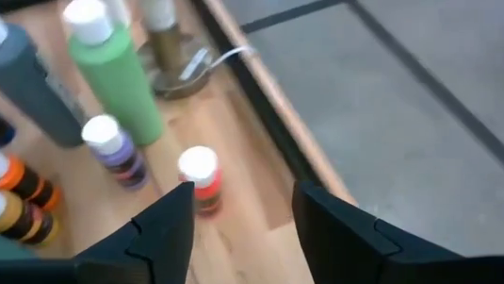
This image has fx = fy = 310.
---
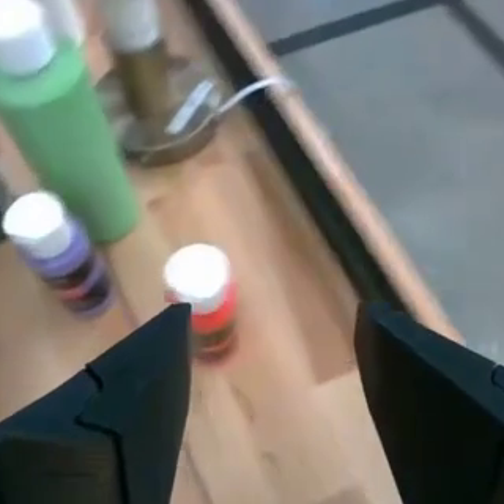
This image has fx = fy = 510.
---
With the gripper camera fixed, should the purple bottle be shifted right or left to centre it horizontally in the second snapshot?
right

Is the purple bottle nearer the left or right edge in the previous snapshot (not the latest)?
left

